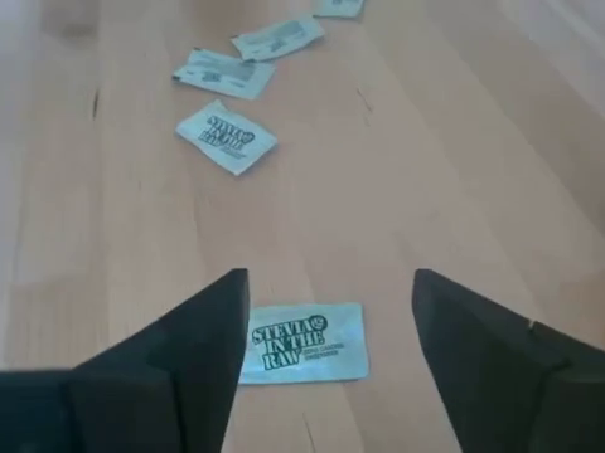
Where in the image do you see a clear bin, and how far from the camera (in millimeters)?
I don't see the clear bin anywhere in the frame.
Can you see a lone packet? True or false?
True
